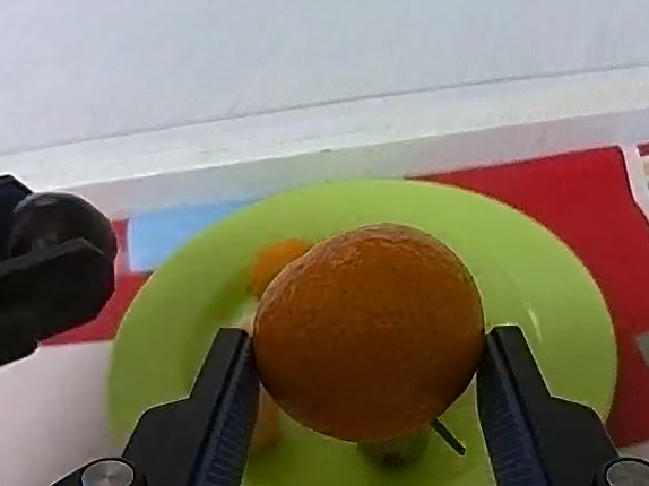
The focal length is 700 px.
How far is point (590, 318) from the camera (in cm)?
28.2
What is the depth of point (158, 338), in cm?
29.9
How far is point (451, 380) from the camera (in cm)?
10.3
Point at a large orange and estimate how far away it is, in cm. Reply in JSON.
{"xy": [366, 337], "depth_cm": 9.9}
